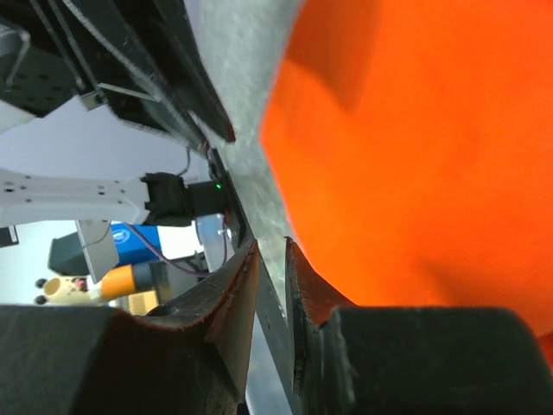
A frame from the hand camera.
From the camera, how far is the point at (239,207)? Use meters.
about 0.563 m
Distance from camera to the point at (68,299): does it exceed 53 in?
yes
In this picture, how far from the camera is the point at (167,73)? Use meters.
about 0.190 m
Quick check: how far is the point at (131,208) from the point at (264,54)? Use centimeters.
about 31.1 cm
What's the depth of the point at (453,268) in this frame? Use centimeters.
about 14.0 cm
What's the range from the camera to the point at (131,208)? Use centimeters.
about 51.1 cm
